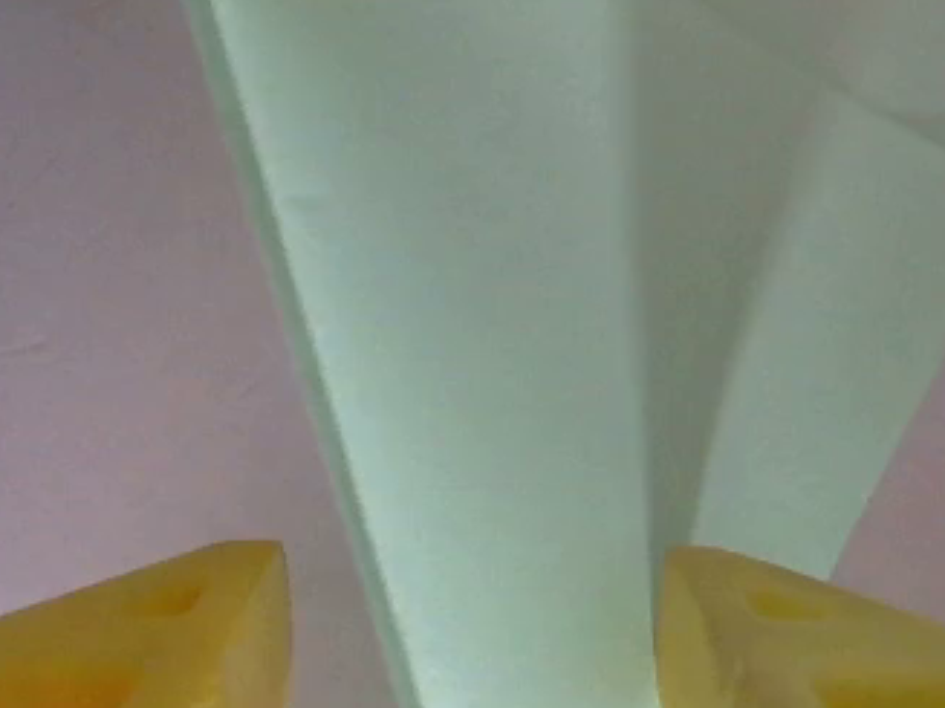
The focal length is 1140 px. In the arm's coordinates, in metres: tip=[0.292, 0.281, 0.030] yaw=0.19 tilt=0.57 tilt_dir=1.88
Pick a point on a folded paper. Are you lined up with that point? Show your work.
Folded paper: at (498, 368)
Going straight down, the gripper lands at: (491, 553)
Gap right in the picture ≈ 0.000 m
Gap up in the picture ≈ 0.018 m
Picture right, in the arm's axes = (cos(yaw), sin(yaw)) = (cos(0.19), sin(0.19)) = (0.982, 0.189)
Picture up, in the arm's axes = (-sin(yaw), cos(yaw)) = (-0.189, 0.982)
Move = gap right × picture right + gap up × picture up = 0.000 × (0.982, 0.189) + 0.018 × (-0.189, 0.982) = (-0.003, 0.018) m
New position = tip + move = (0.292, 0.281) + (-0.003, 0.018) = (0.289, 0.299) m
Distance to move = √((-0.003)² + 0.018²) = 0.018 m
Lined up (within 0.02 m)? 0.018 < 0.02, so yes
